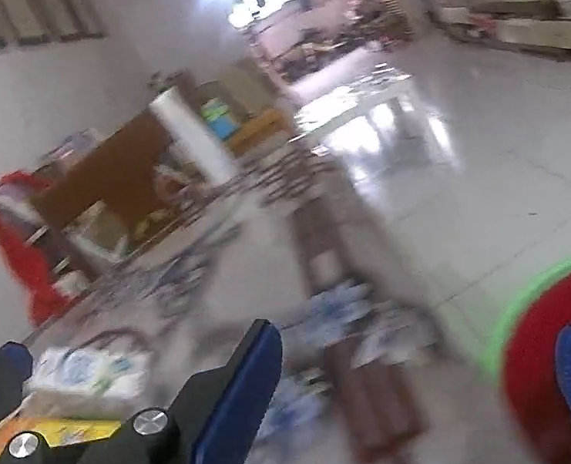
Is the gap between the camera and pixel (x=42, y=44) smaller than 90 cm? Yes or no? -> No
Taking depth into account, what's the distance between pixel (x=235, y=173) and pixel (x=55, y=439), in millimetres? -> That's roughly 569 mm.
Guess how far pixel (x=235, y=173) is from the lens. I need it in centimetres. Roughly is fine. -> I'd estimate 82 cm.
